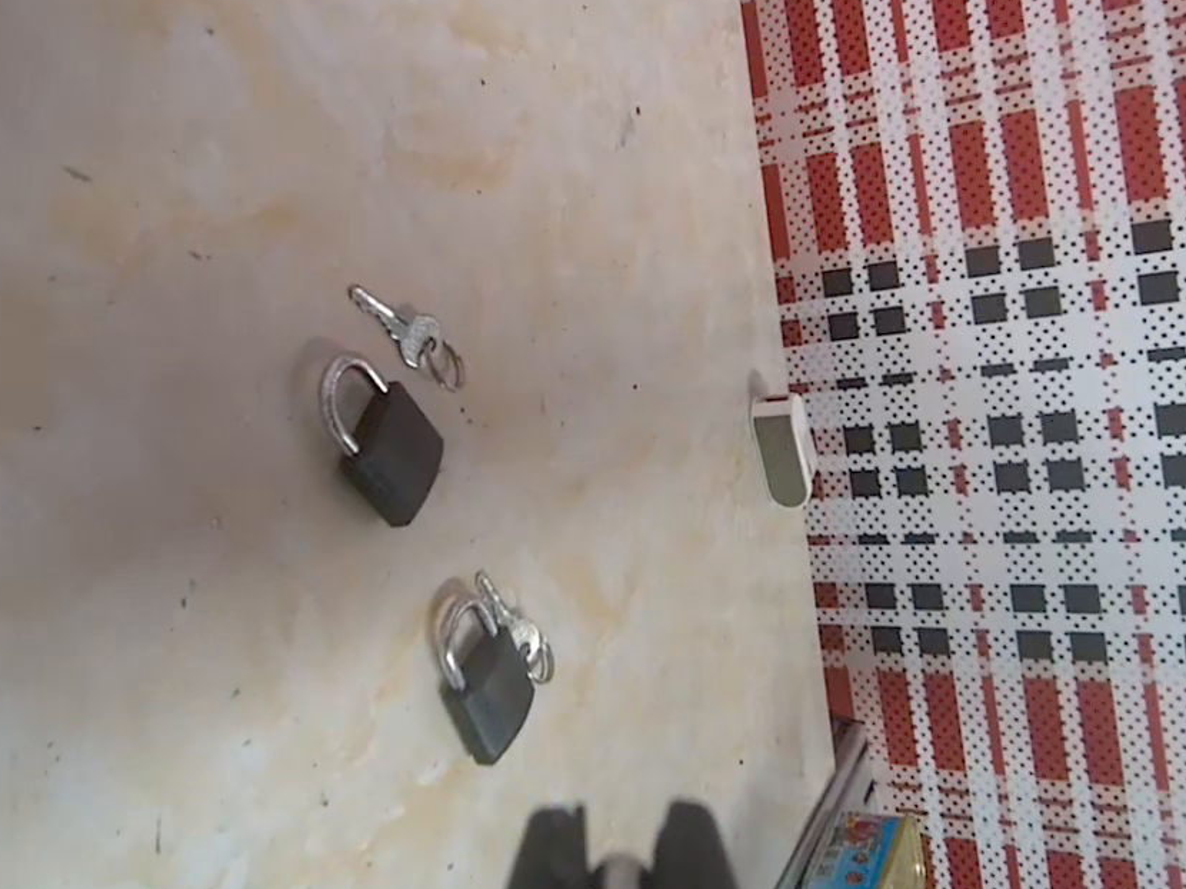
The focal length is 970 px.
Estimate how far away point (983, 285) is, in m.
0.66
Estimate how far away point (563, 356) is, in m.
0.41
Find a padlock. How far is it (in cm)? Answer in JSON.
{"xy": [390, 452], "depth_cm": 29.2}
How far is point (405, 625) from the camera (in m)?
0.30
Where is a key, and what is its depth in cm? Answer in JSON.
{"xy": [419, 333], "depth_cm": 32.4}
